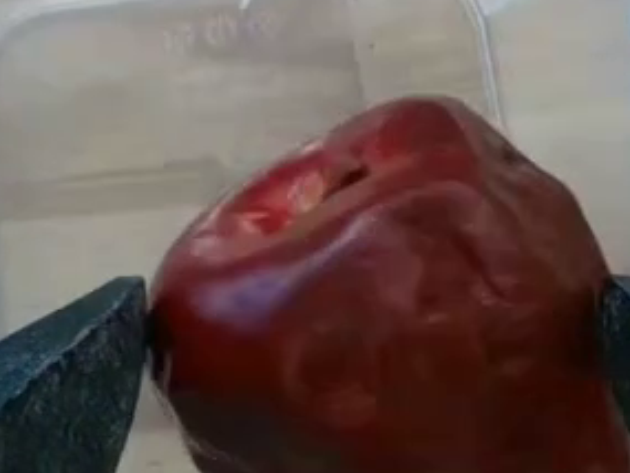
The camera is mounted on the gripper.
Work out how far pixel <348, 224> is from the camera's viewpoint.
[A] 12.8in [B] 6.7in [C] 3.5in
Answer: C
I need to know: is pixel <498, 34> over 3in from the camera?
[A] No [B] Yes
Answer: B
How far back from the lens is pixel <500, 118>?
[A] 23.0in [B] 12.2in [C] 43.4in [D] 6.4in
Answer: D
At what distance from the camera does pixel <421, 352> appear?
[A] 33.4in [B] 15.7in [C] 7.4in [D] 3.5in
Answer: D
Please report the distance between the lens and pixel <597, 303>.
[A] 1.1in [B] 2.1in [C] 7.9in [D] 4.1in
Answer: D
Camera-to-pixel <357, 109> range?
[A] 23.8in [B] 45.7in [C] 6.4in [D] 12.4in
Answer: C
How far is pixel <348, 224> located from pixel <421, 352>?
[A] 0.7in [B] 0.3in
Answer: A
